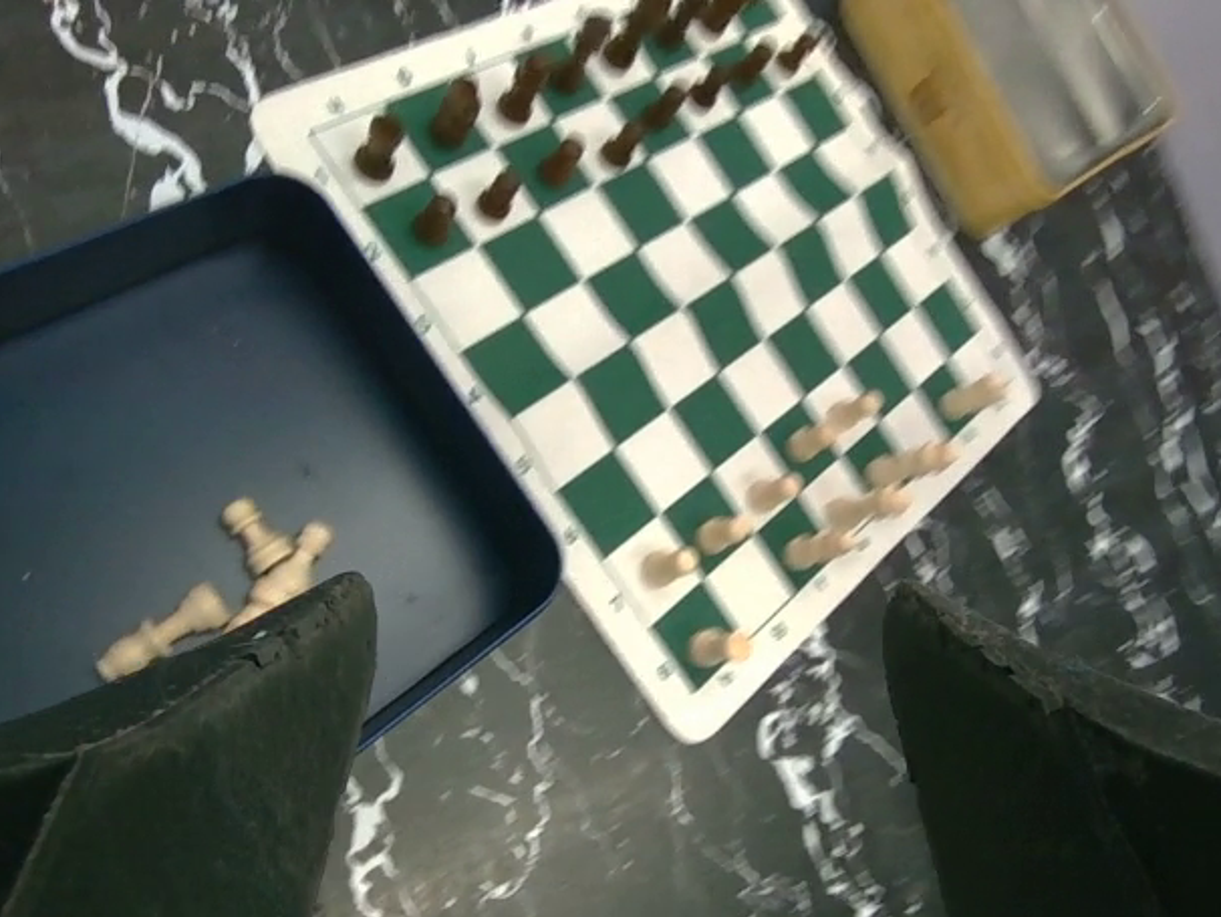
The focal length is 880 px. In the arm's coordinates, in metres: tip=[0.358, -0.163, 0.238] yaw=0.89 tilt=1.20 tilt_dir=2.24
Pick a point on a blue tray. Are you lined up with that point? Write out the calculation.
Blue tray: at (184, 367)
Where the gripper would land if it went straight down: (360, 669)
Offset right in the picture ≈ -0.074 m
Offset up in the picture ≈ 0.109 m
Picture right, in the arm's axes = (cos(yaw), sin(yaw)) = (cos(0.89), sin(0.89)) = (0.629, 0.777)
Picture up, in the arm's axes = (-sin(yaw), cos(yaw)) = (-0.777, 0.629)
Move = offset right × picture right + offset up × picture up = -0.074 × (0.629, 0.777) + 0.109 × (-0.777, 0.629) = (-0.131, 0.011) m
New position = tip + move = (0.358, -0.163) + (-0.131, 0.011) = (0.227, -0.152) m
Length of the move = √((-0.131)² + 0.011²) = 0.131 m
Lined up (within 0.02 m)? 0.131 ≥ 0.02, so no
